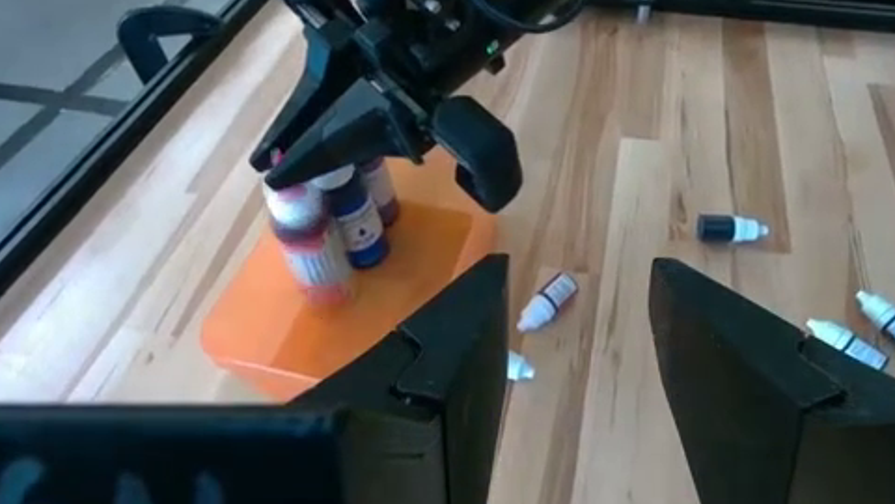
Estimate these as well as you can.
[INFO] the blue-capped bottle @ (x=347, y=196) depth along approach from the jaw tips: 252 mm
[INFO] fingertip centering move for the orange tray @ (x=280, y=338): left 177 mm and down 173 mm
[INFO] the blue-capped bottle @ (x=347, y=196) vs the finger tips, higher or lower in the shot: higher
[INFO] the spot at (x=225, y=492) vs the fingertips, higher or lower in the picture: lower
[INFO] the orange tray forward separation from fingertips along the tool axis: 236 mm
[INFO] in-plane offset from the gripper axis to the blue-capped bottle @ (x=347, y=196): left 128 mm and down 80 mm
